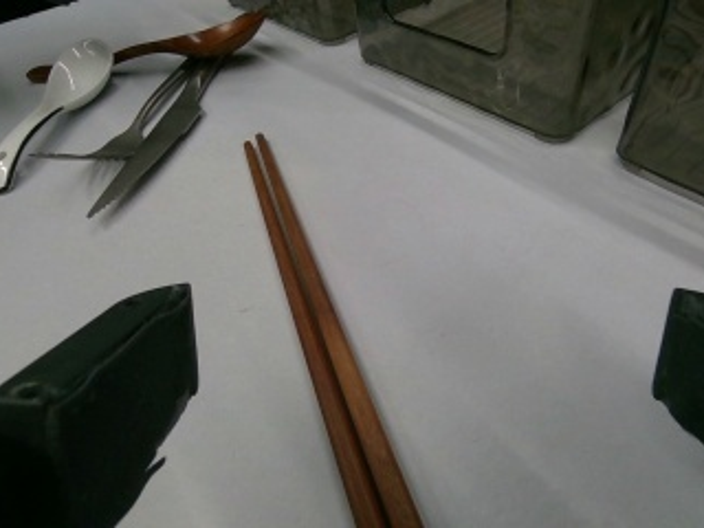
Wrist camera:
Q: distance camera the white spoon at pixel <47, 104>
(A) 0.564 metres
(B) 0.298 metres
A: (B)
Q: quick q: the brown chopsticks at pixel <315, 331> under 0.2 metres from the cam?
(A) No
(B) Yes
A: (B)
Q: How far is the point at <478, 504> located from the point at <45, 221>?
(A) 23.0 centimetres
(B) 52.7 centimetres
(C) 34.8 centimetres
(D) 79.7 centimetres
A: (A)
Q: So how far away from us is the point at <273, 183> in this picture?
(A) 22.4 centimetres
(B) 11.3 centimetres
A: (A)
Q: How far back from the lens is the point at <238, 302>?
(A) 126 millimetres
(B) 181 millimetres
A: (B)
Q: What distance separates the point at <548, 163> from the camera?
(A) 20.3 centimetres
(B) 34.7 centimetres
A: (A)
